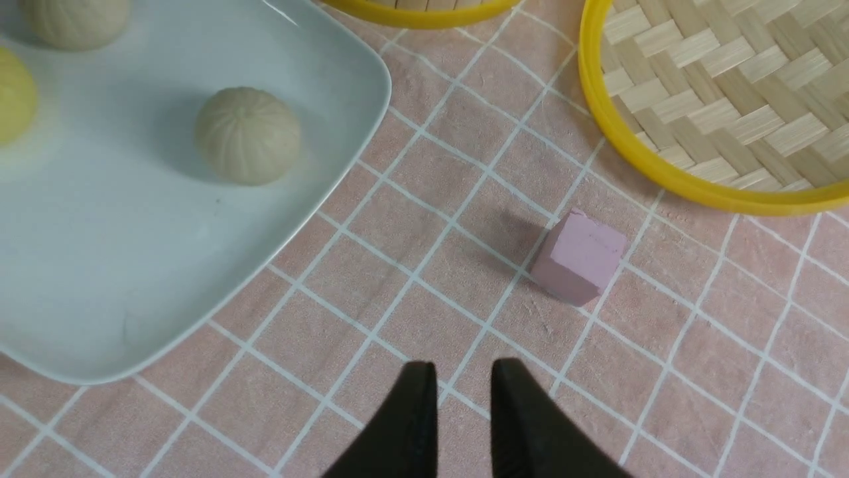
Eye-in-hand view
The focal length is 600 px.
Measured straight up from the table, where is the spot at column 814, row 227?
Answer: It's 0 mm up.
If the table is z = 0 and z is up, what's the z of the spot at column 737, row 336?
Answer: Its height is 0 mm.
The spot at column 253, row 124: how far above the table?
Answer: Its height is 43 mm.
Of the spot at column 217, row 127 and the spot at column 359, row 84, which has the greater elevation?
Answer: The spot at column 217, row 127 is higher.
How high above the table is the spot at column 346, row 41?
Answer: It's 21 mm up.
